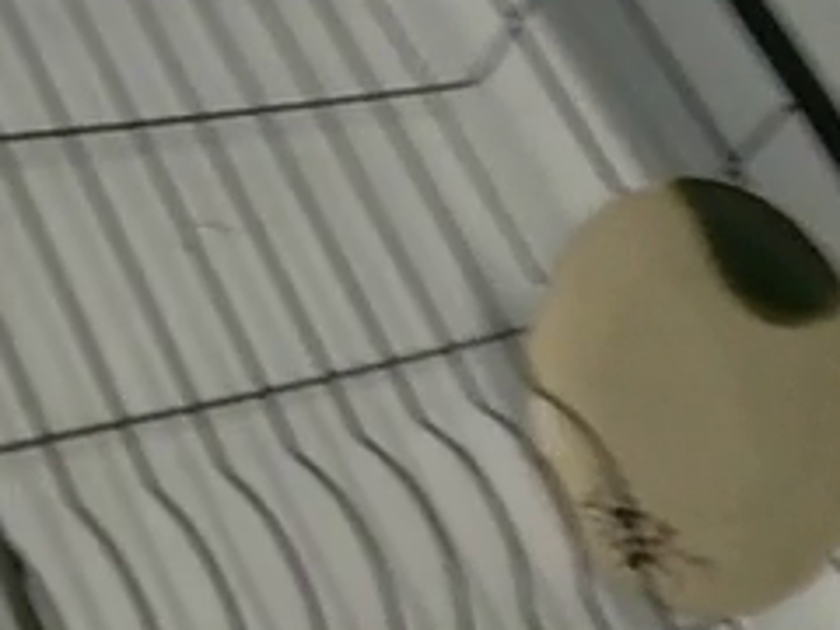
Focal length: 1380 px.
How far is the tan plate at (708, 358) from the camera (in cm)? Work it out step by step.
Actual span ≈ 14.5 cm
Edge pixels: (620, 202), (799, 585)
Span in the image = √((799 - 620)² + (585 - 202)²) = 423 px
Depth = focal length × actual span / span in the image = 1380 × 14.5 / 423 = 47.3 cm
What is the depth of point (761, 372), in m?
0.461
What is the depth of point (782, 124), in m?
0.652
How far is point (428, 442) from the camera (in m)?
0.509
